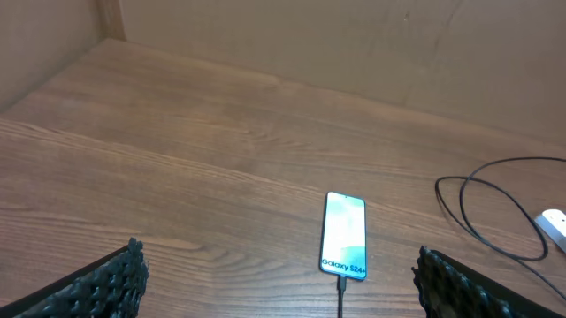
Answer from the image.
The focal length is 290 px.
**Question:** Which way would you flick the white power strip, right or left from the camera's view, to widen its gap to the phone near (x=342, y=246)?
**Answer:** Right.

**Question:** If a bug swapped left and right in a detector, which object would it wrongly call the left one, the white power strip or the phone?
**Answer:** The white power strip.

